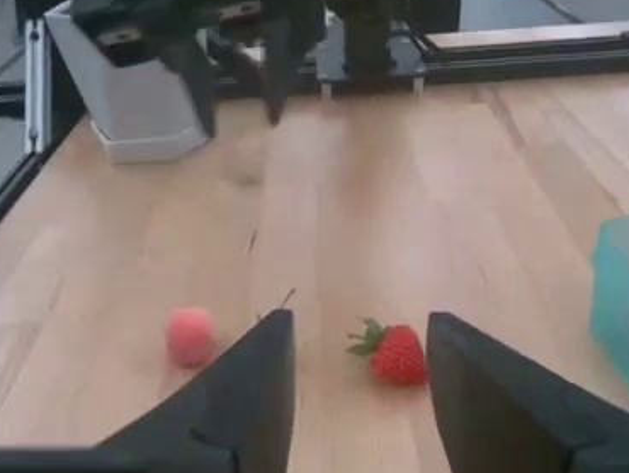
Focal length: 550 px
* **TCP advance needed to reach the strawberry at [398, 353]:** 16.8 cm
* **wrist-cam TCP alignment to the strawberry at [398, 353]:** right 3.5 cm, then down 10.2 cm
